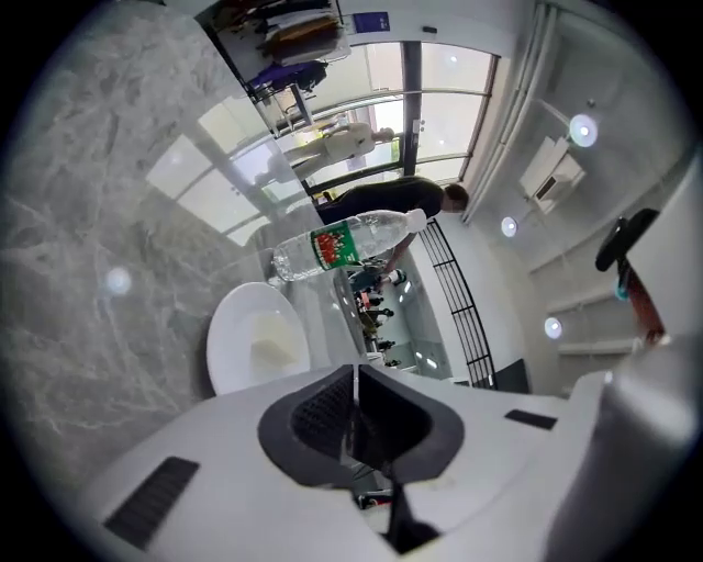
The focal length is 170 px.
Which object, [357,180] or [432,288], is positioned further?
[432,288]

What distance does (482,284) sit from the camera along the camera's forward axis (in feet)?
14.331

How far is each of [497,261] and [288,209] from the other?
6338 mm

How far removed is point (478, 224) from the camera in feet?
15.860

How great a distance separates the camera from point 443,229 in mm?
5090

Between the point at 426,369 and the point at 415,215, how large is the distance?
674.0 cm

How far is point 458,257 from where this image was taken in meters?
4.738

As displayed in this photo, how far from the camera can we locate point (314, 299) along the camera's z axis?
1.226ft

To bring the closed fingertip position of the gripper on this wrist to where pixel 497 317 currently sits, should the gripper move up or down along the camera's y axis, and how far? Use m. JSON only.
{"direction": "down", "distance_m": 0.982}

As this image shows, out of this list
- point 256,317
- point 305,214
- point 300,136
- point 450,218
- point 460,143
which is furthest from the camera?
point 450,218

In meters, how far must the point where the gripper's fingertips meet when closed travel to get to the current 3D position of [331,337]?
0.318

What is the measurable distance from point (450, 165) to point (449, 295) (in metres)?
3.743

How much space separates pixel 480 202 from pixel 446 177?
136.2 centimetres

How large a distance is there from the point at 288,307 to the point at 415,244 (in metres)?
5.450

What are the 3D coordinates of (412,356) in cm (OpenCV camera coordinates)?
(233.9, 291.0, 610.7)

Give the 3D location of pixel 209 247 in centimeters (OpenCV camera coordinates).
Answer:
(-13.9, -3.5, 12.8)

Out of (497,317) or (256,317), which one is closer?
(256,317)

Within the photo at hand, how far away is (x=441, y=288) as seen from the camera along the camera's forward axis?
15.037 ft

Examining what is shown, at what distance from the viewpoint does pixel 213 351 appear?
0.337 feet

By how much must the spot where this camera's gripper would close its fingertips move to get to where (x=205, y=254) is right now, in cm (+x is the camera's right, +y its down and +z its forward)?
(-14.5, -8.1, 1.3)

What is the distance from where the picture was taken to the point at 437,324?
4334 millimetres

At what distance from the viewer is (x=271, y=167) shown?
0.316 metres

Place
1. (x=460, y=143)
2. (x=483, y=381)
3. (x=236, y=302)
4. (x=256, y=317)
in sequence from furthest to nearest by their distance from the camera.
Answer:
(x=483, y=381), (x=460, y=143), (x=256, y=317), (x=236, y=302)

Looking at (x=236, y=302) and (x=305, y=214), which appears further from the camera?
(x=305, y=214)

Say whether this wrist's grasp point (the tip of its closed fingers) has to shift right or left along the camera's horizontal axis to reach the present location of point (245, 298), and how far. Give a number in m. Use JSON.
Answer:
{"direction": "left", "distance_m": 0.122}

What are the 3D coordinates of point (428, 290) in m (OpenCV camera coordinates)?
(2.211, 0.205, 4.634)

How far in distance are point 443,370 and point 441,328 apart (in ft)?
4.567
